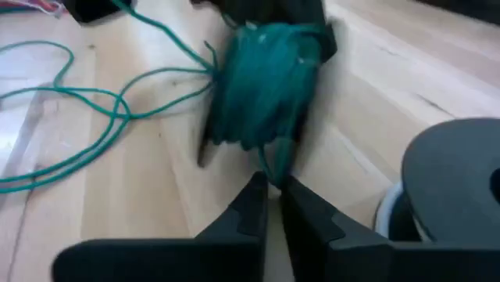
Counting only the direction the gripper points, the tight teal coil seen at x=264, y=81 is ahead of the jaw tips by 0.3 in.
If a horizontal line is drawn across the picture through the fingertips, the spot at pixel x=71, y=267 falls below it.
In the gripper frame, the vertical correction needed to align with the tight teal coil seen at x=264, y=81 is 1.7 in up.
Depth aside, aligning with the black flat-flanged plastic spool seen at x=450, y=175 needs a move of 1.8 in right and 0.9 in up.
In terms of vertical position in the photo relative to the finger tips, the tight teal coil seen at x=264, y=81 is further up.
